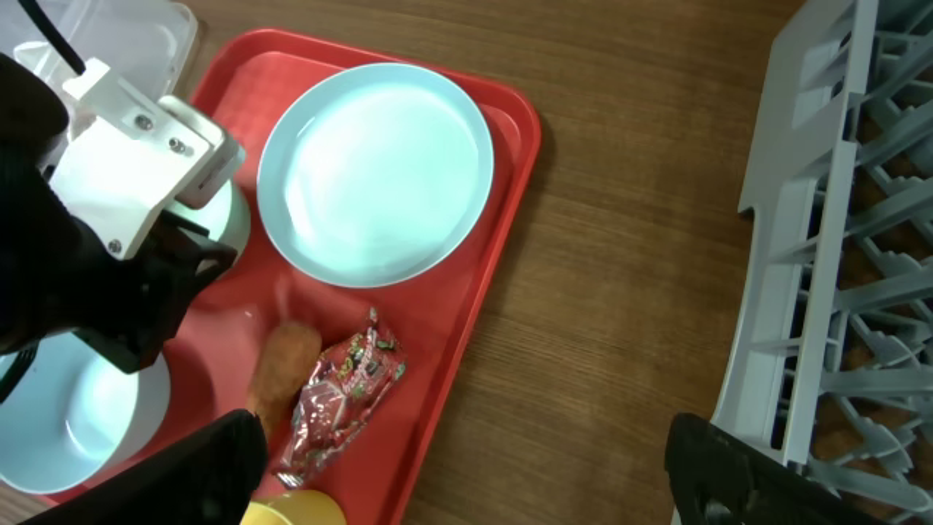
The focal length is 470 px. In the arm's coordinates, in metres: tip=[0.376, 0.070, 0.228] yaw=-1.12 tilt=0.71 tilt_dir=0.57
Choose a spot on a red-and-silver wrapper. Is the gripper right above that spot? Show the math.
Red-and-silver wrapper: pixel (344, 385)
Where the gripper would land: (498, 406)
Gap right in the picture ≈ -0.103 m
Gap up in the picture ≈ 0.013 m
Picture right, in the arm's axes = (cos(yaw), sin(yaw)) = (cos(-1.12), sin(-1.12)) = (0.436, -0.900)
Picture up, in the arm's axes = (-sin(yaw), cos(yaw)) = (0.900, 0.436)
Move = gap right * picture right + gap up * picture up = -0.103 * (0.436, -0.900) + 0.013 * (0.900, 0.436) = (-0.033, 0.098) m
Target = tip + move = (0.376, 0.070) + (-0.033, 0.098) = (0.343, 0.168) m
Length of the move = sqrt((-0.033)^2 + 0.098^2) = 0.103 m
Lined up (within 0.02 m)? 0.103 >= 0.02, so no
